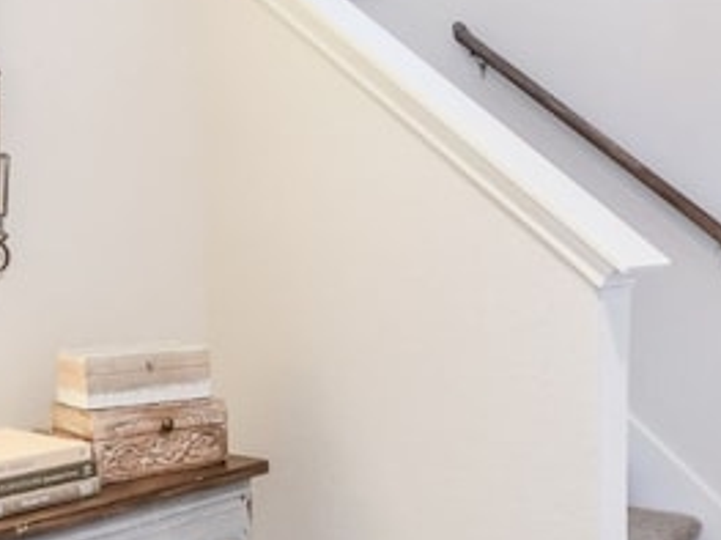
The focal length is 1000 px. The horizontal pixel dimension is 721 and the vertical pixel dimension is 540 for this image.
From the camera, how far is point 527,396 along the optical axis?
64.5 inches

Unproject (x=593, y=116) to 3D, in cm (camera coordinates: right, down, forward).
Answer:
(68, -45, 286)

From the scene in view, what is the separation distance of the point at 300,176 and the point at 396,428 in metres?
0.51

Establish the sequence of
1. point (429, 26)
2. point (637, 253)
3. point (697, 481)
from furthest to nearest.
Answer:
point (429, 26), point (697, 481), point (637, 253)

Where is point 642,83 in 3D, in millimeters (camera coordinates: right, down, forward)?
(806, -535, 2755)

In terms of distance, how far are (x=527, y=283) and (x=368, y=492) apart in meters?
0.52

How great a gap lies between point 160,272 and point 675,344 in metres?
1.46

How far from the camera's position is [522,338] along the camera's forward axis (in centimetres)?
164

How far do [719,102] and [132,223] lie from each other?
1.57m

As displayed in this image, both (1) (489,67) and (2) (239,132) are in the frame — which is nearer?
(2) (239,132)

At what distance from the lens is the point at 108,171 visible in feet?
6.49

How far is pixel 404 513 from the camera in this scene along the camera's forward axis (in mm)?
1816

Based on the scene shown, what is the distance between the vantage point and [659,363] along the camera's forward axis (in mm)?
2765

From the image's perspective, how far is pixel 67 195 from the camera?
1924 mm

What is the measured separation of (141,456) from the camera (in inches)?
64.9

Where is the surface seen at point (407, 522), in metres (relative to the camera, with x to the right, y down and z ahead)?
(0.09, 0.45, 1.81)

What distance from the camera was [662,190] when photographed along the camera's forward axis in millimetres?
2668

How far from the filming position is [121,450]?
163 centimetres

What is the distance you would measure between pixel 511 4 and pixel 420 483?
5.73ft

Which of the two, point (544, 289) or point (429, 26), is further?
point (429, 26)

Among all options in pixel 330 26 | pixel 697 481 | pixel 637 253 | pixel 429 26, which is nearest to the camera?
pixel 637 253

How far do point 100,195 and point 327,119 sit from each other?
0.45m

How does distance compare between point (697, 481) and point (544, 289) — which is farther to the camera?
point (697, 481)
